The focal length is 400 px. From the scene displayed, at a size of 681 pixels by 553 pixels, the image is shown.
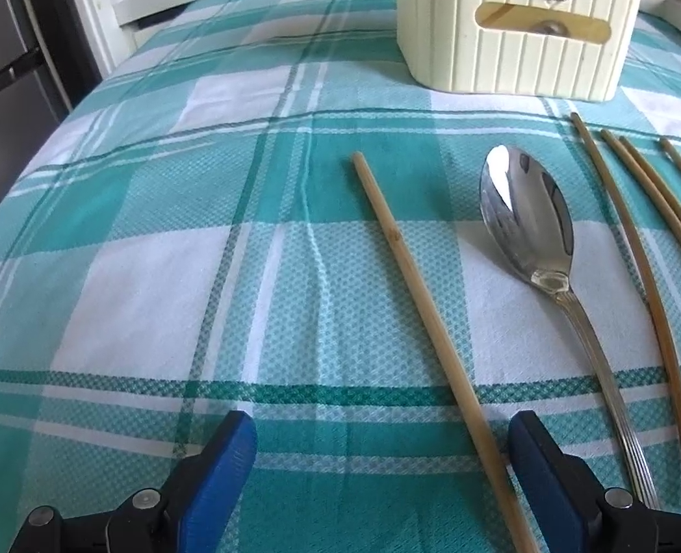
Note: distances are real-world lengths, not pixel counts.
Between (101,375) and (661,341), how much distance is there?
0.221 meters

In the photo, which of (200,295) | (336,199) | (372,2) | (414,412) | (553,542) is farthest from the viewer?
(372,2)

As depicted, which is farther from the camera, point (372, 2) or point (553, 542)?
point (372, 2)

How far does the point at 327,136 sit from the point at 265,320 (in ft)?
0.394

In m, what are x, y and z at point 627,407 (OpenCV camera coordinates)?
(0.097, 0.043, 0.106)

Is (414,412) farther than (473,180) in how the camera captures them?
No

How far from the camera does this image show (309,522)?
0.101 metres

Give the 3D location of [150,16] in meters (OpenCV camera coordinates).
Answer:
(-0.371, -0.498, 0.584)

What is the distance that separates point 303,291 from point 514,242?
0.083 meters

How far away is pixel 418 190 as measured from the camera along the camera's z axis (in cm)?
18.1

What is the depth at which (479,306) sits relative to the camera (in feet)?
0.458

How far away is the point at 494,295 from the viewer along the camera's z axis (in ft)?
0.464

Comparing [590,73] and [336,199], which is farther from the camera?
[590,73]

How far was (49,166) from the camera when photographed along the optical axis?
0.864ft

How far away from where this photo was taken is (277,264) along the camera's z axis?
0.530ft

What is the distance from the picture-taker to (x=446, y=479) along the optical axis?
104 millimetres

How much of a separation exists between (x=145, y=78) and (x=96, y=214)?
218 mm

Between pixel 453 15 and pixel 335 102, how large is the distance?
0.093m

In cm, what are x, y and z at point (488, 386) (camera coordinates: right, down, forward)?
(4.8, 3.5, 12.0)

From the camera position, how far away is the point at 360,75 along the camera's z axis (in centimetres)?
26.5

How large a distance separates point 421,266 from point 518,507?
0.310ft

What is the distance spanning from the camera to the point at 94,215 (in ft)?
0.675

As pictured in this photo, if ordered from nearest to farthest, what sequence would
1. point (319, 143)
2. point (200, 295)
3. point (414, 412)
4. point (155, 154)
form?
1. point (414, 412)
2. point (200, 295)
3. point (319, 143)
4. point (155, 154)
